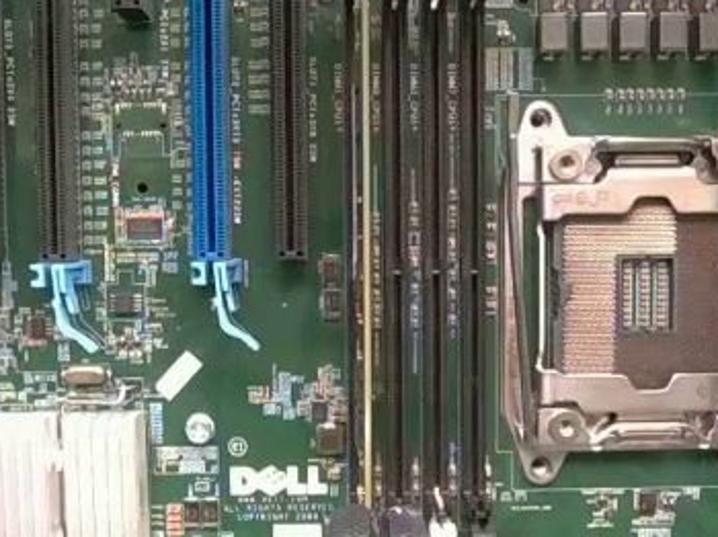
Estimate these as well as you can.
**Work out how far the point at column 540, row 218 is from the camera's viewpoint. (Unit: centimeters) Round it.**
Roughly 22 centimeters

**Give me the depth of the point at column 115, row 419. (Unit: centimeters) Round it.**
Roughly 21 centimeters

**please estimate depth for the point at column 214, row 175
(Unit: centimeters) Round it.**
Roughly 21 centimeters

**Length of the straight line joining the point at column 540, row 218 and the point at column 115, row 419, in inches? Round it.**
Roughly 5 inches

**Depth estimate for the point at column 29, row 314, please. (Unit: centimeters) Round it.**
Roughly 22 centimeters

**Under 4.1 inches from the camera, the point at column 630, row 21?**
No

